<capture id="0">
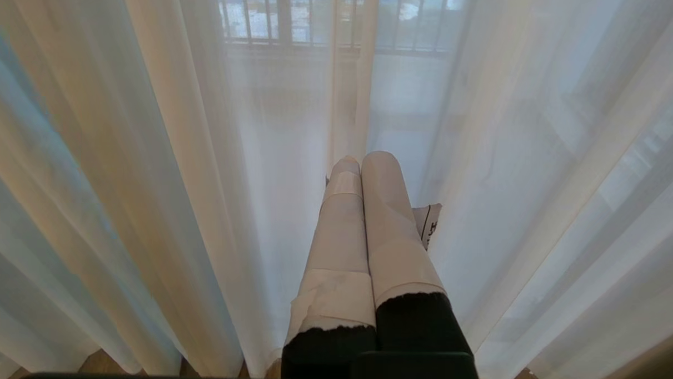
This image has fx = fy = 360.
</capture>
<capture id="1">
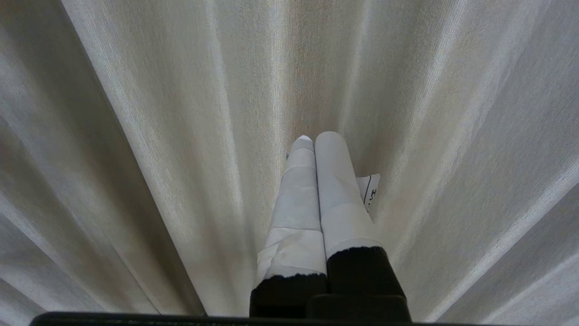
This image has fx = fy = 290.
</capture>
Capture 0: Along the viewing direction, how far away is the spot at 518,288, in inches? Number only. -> 24.0
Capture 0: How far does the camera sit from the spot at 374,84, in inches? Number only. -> 17.4
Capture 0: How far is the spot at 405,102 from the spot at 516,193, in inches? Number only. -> 8.7
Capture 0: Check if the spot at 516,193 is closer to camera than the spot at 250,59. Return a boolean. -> false
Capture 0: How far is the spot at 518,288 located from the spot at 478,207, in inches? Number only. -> 6.7
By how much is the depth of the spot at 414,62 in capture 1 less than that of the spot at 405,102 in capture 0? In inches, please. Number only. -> 9.9
